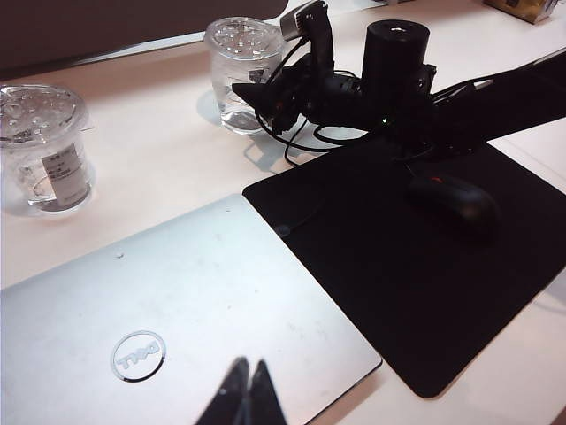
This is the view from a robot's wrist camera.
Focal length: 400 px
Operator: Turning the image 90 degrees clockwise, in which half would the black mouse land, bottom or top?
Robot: bottom
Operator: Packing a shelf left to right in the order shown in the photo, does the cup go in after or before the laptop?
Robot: after
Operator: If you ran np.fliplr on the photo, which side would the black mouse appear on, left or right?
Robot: left
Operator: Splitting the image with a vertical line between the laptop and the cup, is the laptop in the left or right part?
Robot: left
